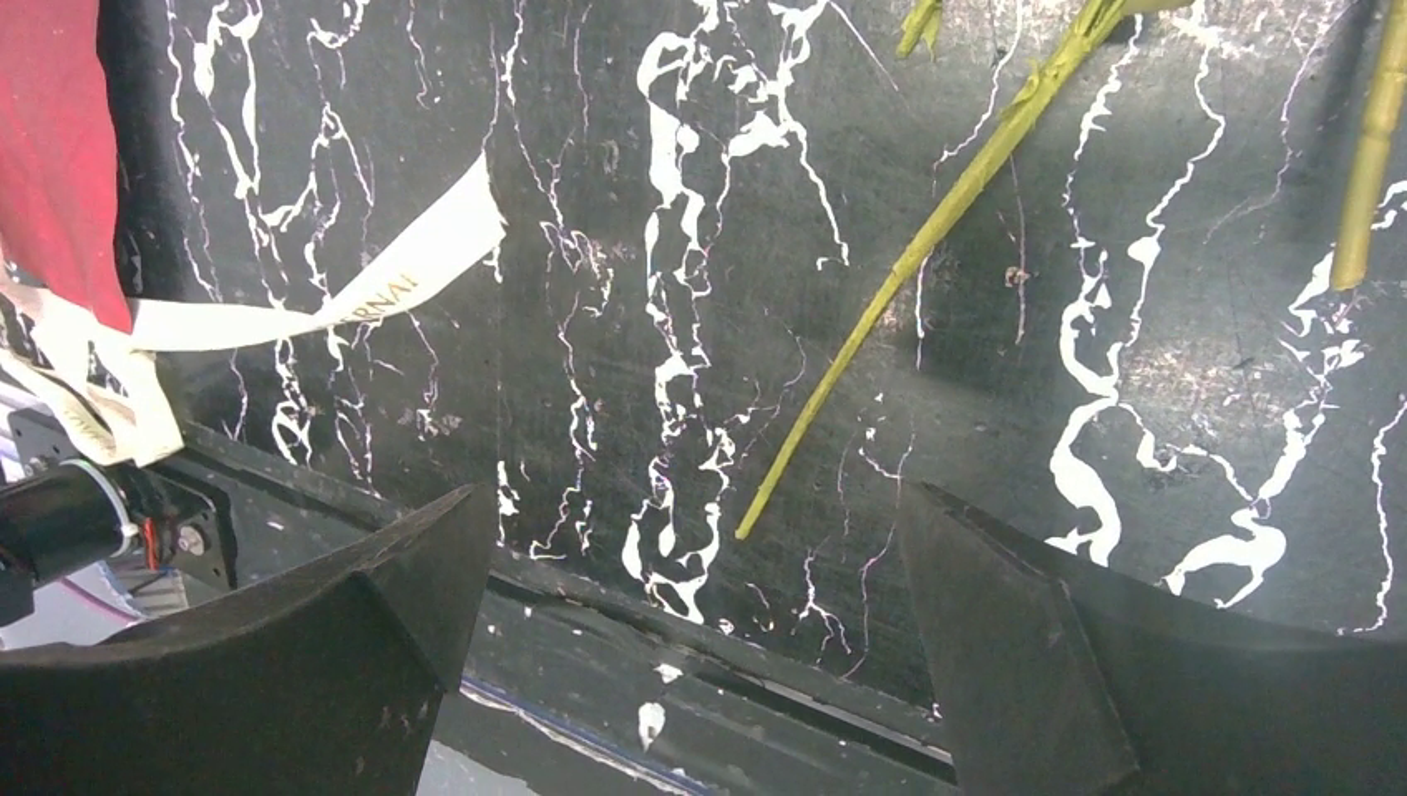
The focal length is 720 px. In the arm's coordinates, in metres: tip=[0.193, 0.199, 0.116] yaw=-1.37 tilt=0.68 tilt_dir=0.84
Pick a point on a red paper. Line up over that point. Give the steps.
Red paper: pixel (55, 123)
Where the gripper would land: (812, 363)
Offset right in the image ≈ -0.379 m
Offset up in the image ≈ 0.080 m
Image right, in the arm's axes = (cos(yaw), sin(yaw)) = (cos(-1.37), sin(-1.37)) = (0.199, -0.980)
Image up, in the arm's axes = (-sin(yaw), cos(yaw)) = (0.980, 0.199)
Move = offset right * image right + offset up * image up = -0.379 * (0.199, -0.980) + 0.080 * (0.980, 0.199) = (0.003, 0.387) m
Goal = tip + move = (0.193, 0.199) + (0.003, 0.387) = (0.196, 0.586) m
Length of the move = sqrt(0.003^2 + 0.387^2) = 0.387 m
Lined up before the move (within 0.02 m)? 0.387 >= 0.02, so no
